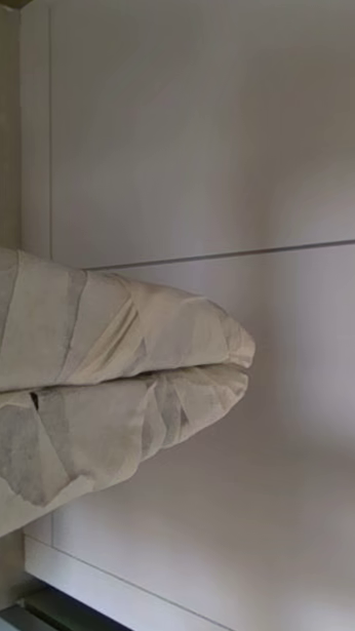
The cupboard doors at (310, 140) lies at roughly 0.705 m from the camera.
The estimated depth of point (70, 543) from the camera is 1.080 m.
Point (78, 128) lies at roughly 1.026 m from the camera.
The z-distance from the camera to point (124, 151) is 0.943 m.
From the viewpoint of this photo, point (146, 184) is 0.907 m away.
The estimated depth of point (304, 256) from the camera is 0.716 m.
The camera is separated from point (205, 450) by 0.836 m.
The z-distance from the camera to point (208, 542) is 0.841 m.
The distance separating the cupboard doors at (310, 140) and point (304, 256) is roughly 0.123 m.
